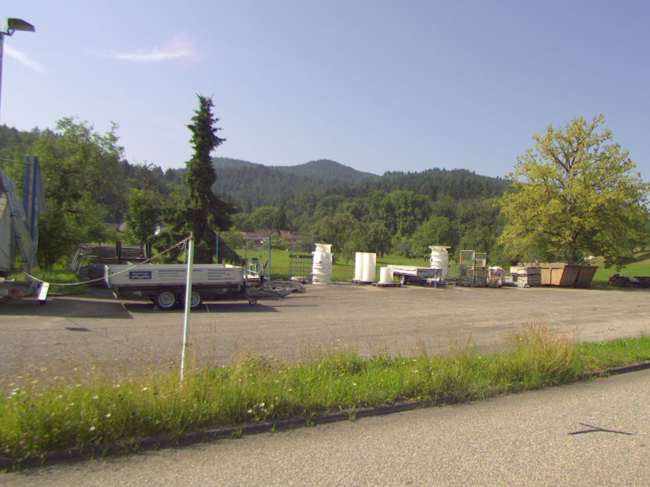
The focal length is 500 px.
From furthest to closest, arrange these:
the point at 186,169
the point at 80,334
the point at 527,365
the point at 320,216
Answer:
1. the point at 320,216
2. the point at 186,169
3. the point at 80,334
4. the point at 527,365

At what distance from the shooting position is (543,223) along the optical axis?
1236 inches

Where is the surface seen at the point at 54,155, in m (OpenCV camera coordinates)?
(-17.22, -5.36, 34.14)

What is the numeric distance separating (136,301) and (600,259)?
3257cm

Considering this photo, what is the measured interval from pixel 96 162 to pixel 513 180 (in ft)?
92.9

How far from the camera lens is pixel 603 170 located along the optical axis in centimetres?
2950

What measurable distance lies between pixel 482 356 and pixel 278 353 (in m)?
3.09

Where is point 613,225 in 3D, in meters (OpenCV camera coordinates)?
(17.93, -1.09, 30.13)

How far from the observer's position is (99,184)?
33673 mm

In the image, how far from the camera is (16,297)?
12675 mm

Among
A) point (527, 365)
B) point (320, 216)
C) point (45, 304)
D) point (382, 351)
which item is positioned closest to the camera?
point (527, 365)

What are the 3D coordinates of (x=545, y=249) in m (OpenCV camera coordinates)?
(14.76, 0.39, 32.71)

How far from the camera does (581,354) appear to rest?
749cm

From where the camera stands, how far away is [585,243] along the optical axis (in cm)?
3304

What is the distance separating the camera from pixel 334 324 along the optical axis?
10799mm

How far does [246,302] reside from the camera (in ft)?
45.6

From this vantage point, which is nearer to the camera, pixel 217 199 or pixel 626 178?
pixel 217 199

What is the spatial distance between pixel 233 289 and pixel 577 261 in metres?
23.6

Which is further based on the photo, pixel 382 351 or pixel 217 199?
pixel 217 199

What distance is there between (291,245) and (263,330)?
15.6 metres

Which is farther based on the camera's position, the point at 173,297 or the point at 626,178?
the point at 626,178

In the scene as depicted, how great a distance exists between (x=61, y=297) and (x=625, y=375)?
41.2 ft

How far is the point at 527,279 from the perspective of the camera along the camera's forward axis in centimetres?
2887
